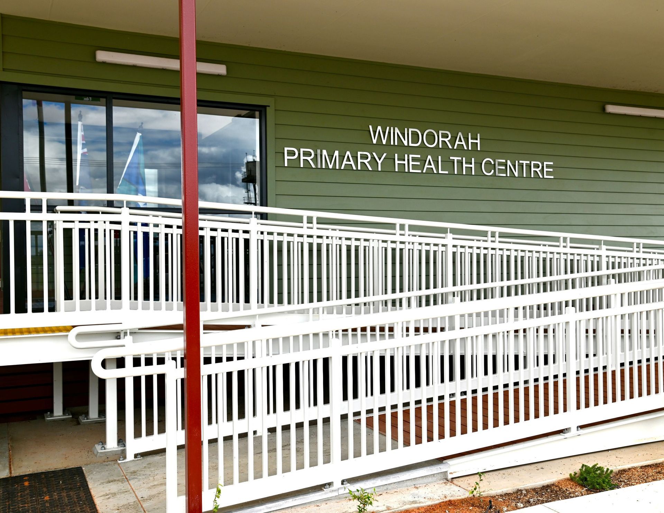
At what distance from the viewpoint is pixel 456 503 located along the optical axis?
3568mm

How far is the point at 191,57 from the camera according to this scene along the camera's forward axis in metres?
2.95

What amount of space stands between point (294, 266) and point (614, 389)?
3068 millimetres

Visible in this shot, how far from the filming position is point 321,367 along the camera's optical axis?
3436 millimetres

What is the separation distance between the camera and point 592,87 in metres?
8.89

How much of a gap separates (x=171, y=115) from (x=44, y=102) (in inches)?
49.3

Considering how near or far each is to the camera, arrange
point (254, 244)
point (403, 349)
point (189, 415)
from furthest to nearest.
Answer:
point (254, 244) → point (403, 349) → point (189, 415)

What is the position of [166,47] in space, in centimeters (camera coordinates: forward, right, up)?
(641, -176, 223)

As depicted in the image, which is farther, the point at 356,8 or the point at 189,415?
the point at 356,8

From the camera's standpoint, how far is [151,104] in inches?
254

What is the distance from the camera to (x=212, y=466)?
4.23 meters

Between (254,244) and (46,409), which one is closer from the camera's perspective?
(254,244)

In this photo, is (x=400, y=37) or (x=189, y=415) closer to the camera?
(x=189, y=415)

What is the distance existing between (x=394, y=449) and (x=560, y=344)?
1378 millimetres

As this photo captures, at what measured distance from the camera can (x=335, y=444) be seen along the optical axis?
3.54 m

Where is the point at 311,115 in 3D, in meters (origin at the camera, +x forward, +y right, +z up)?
(7.12, -0.25, 1.67)

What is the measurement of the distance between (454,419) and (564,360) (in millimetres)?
2044

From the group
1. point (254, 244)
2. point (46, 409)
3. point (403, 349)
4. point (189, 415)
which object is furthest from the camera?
point (46, 409)

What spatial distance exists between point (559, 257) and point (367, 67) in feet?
10.8

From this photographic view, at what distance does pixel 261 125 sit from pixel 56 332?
11.4 feet

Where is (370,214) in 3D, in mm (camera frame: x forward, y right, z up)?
(7453, 481, 515)

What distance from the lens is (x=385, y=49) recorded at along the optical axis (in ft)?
23.2

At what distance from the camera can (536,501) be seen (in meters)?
3.69
